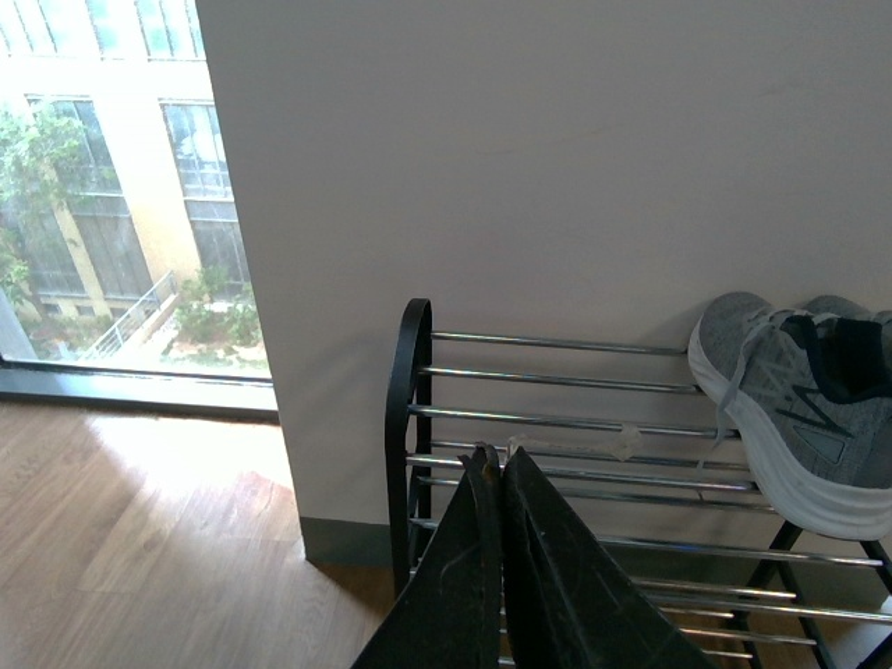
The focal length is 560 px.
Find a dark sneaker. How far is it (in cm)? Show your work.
Position in the image: (800, 379)
Edge pixels: (790, 311), (790, 520)
Apparent span = 520 - 311 = 209 px
Actual span ≈ 15.0 cm
Depth = focal length · actual span / apparent span = 560 · 15.0 / 209 = 40.2 cm
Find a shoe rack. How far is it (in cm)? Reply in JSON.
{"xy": [750, 584], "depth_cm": 74.9}
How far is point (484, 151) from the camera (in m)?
0.491
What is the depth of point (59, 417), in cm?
124.9
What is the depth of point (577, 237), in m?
0.528
